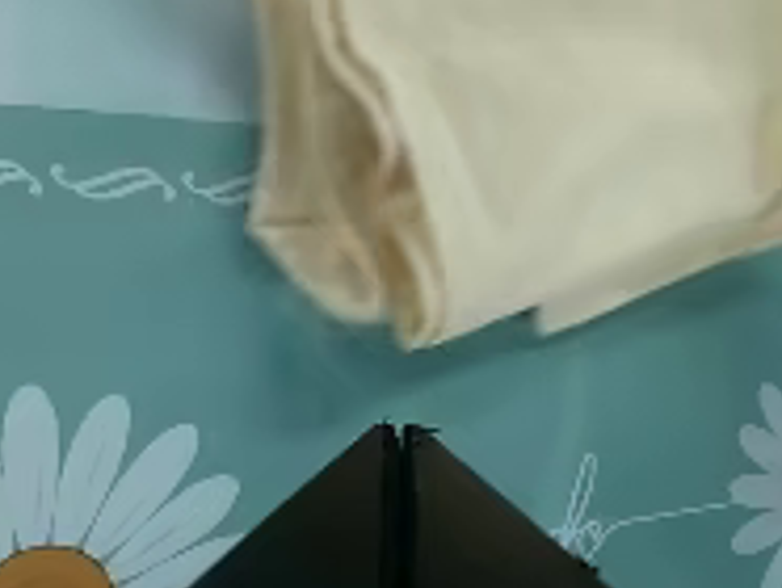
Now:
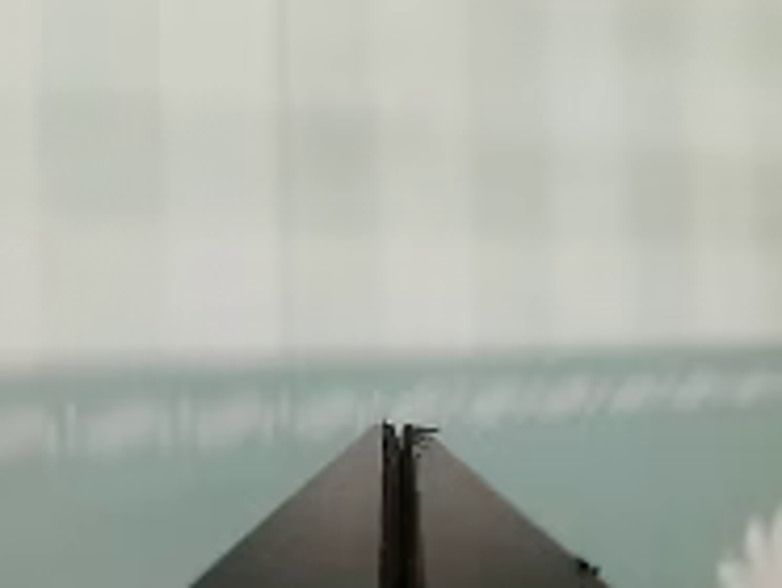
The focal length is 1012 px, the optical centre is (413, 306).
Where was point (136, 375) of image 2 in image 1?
[135, 139]
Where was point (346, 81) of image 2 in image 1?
out of view
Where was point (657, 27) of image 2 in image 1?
out of view
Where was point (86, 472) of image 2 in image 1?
[74, 246]
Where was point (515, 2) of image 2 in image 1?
out of view
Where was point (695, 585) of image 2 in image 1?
[726, 426]
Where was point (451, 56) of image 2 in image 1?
out of view
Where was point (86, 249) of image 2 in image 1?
out of view
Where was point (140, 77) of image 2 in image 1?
out of view
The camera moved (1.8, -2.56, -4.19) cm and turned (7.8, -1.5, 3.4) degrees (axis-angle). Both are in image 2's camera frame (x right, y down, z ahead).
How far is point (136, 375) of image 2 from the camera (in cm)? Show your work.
In image 1: (135, 139)
Lens distortion: small
Corrected for the turn = (135, 139) rotated by (-7.8, 1.5, -3.4) degrees = (161, 294)
Shift in y = 294 − 375 = -81 px
Pixels from centre = 294 − 306 = -12 px
Depth = (focal length × move down − pixels from centre × move ahead) ÷ shift = (1012 × (-2.56) − (-12) × (-4.19)) ÷ (-81) = (-2590.72 − 50.28) ÷ (-81) = -2641 ÷ (-81) = 32.6 cm
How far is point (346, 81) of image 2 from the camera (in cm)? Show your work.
In image 1: out of view, so can't triangulate
Depth by eye ≈ 36.5 cm
